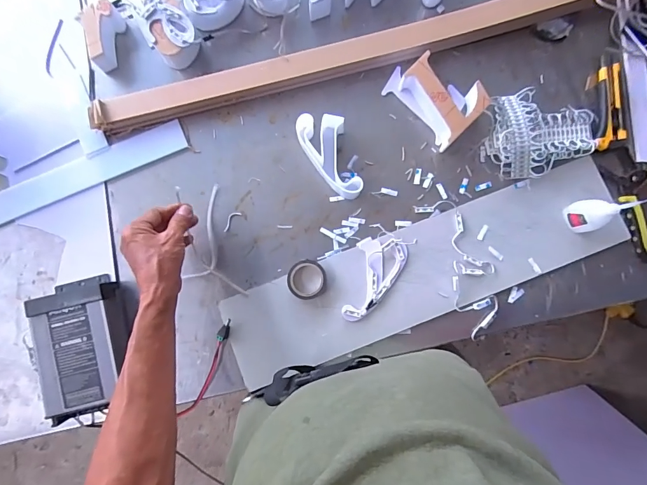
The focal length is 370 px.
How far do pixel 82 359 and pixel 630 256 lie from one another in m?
0.802

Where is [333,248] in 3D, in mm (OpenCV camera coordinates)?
(14, 9, 566)

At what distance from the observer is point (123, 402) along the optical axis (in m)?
0.365

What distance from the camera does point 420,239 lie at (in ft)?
1.840

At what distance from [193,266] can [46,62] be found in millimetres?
423

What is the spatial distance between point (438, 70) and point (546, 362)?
1124mm

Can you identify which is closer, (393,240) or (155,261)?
(155,261)

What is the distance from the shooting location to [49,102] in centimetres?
58.6

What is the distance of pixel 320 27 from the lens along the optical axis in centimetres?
61.7

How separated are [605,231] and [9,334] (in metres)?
0.903

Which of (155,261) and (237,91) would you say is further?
(237,91)

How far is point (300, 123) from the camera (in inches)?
21.53

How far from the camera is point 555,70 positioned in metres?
0.595

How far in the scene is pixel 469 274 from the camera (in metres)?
0.555

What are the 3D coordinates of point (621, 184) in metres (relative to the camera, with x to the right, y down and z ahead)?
(0.448, -0.088, 0.568)

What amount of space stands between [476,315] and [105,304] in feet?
1.738

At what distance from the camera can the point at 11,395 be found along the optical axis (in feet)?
1.794

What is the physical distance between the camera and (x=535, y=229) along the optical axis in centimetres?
56.5

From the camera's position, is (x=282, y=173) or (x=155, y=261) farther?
(x=282, y=173)

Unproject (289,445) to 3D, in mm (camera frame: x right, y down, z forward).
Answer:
(-27, 164, 302)

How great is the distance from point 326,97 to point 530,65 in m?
0.329
